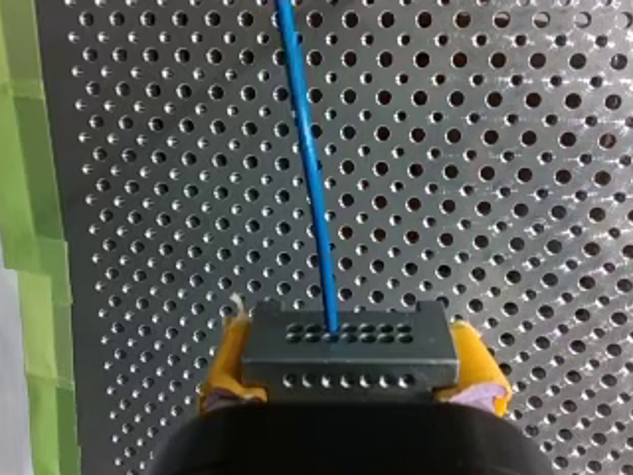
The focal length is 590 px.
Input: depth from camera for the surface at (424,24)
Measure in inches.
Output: 12.8 inches
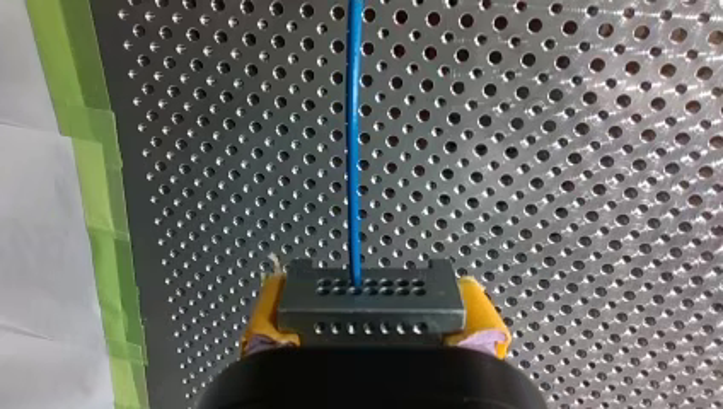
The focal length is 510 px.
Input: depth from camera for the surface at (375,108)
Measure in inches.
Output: 13.7 inches
